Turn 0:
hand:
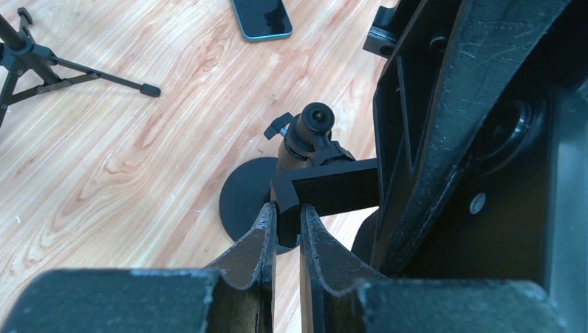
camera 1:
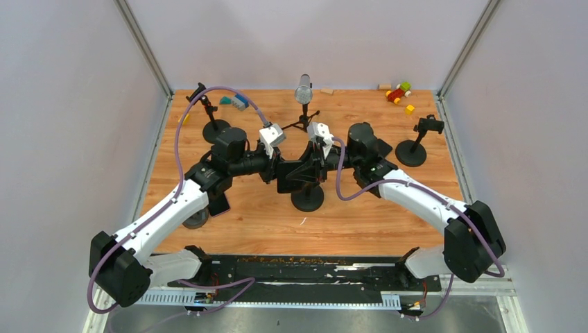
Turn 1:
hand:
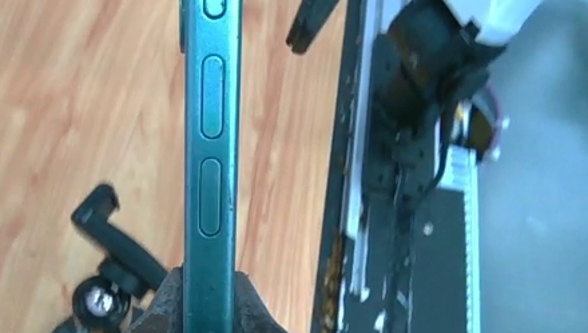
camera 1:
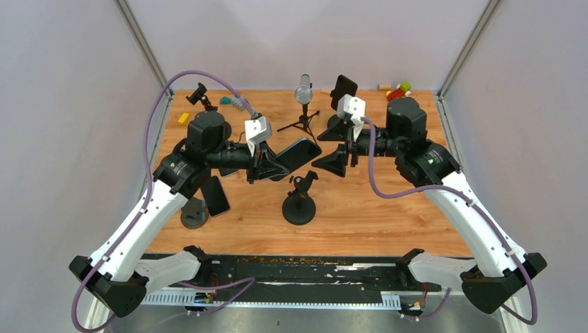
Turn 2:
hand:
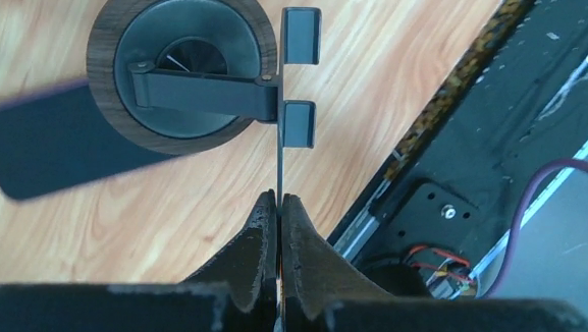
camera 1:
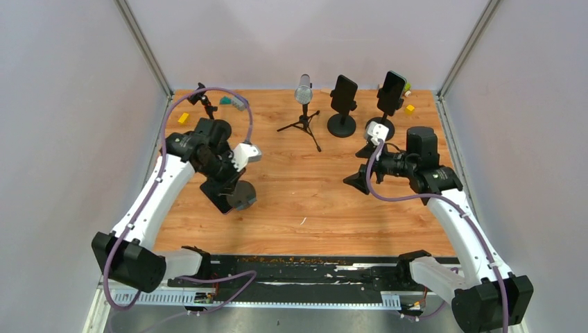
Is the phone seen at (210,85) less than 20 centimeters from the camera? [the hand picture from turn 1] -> yes
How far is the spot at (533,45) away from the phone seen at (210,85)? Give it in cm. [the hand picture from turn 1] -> 72.2
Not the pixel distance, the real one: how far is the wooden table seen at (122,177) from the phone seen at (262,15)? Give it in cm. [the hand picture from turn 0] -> 28.3
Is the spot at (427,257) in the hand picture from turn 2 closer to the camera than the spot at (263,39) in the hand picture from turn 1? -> yes
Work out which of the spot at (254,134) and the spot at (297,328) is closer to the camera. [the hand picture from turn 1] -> spot at (297,328)
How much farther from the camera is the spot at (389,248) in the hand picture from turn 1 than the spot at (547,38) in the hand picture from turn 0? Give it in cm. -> 47.0
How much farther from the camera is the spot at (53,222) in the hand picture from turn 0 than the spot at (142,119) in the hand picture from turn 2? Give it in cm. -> 11.4
